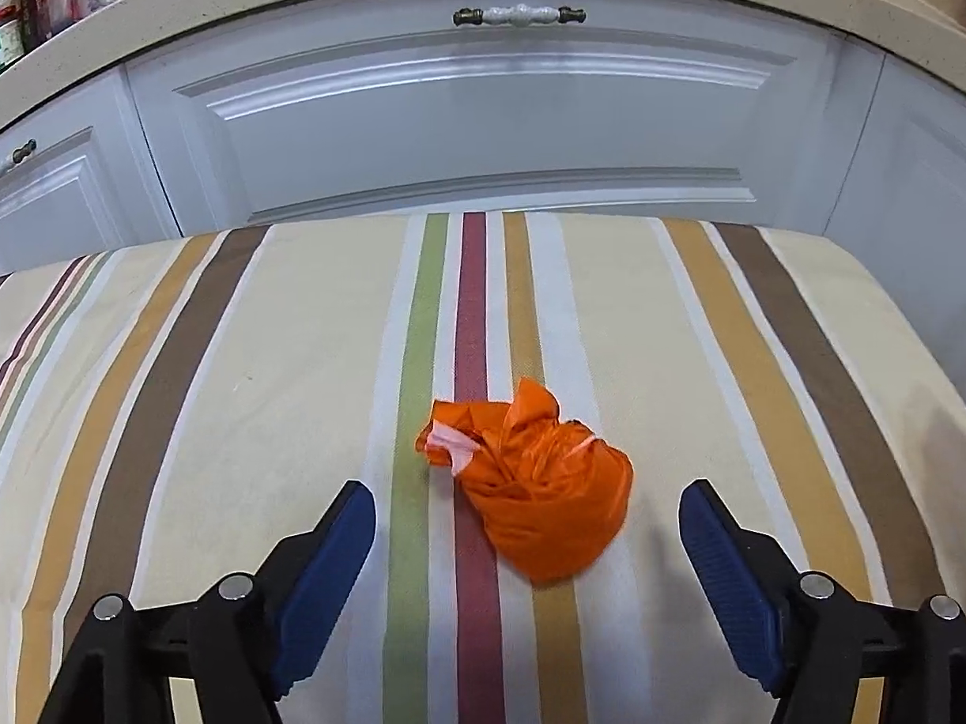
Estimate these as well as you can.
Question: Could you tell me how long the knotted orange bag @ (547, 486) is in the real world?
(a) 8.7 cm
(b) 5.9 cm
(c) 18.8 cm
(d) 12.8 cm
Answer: (b) 5.9 cm

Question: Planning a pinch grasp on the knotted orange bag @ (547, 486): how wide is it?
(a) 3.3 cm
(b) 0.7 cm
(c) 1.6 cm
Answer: (a) 3.3 cm

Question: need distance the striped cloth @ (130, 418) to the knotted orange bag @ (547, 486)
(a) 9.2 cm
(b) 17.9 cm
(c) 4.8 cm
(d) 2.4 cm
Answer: (b) 17.9 cm

